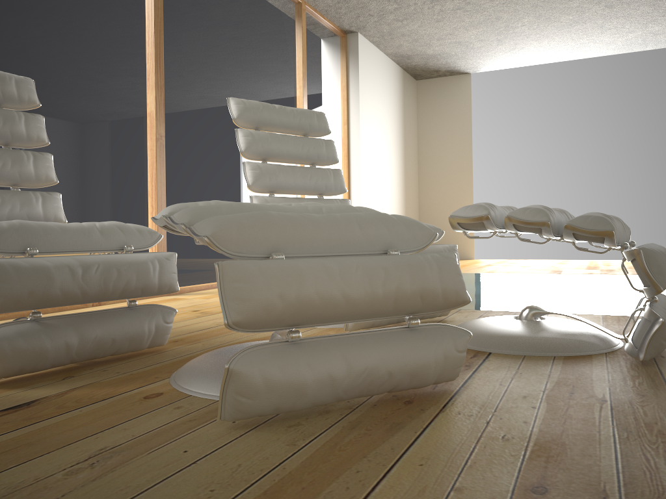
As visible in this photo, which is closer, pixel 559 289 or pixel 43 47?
pixel 43 47

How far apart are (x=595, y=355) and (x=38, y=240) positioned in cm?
152

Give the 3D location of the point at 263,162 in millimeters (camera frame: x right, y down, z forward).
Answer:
(-310, -314, 2582)

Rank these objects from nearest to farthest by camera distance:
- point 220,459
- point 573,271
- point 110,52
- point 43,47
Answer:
point 220,459 < point 43,47 < point 110,52 < point 573,271

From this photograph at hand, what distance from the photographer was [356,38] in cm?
598

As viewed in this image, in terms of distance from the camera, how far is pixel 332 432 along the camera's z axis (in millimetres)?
1003

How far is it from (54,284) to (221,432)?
656 millimetres

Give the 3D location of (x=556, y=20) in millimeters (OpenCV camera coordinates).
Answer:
(2220, -2107, 5730)

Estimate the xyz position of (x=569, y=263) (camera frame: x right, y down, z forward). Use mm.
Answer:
(2570, 340, 6266)

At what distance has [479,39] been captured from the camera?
6248mm

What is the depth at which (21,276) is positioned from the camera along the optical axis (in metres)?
1.35

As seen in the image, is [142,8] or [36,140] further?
[142,8]

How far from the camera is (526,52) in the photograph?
672cm

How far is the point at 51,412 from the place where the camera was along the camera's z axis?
1148mm

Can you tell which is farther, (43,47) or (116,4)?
(116,4)

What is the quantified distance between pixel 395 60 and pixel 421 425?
21.1ft

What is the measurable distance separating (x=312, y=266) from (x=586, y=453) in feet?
1.78

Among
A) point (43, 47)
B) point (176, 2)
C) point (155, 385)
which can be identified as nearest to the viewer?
point (155, 385)

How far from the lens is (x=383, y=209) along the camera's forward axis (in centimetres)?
657

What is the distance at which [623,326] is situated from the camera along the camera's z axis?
81.4 inches

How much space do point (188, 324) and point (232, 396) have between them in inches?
52.8

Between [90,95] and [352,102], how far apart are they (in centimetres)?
342

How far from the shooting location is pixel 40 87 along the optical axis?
2709 mm
